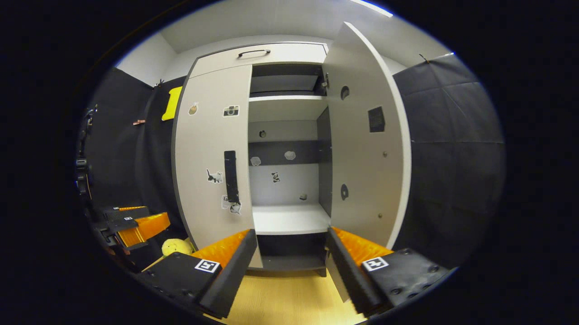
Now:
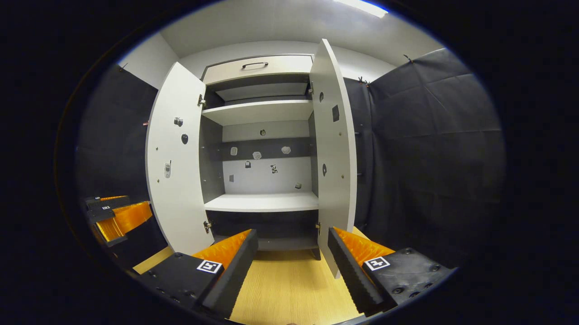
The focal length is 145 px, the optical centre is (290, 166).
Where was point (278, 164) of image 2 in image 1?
[281, 172]
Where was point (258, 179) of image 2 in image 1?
[256, 188]
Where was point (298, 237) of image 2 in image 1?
[303, 255]
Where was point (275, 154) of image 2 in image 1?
[277, 160]
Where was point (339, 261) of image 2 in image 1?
on the gripper
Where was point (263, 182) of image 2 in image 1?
[262, 192]
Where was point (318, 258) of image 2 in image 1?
[324, 275]
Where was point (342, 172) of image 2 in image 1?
[380, 208]
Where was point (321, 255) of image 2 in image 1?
[326, 272]
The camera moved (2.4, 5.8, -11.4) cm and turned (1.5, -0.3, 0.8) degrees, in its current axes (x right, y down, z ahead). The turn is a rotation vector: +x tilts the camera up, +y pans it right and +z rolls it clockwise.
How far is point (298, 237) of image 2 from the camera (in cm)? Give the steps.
Match in image 1: (303, 255)
Lens distortion: too large to triangulate
Depth by eye ≈ 58.7 cm
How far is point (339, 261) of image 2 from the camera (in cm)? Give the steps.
Match in image 1: it moves with the camera, so can't triangulate
Depth by eye ≈ 9.4 cm
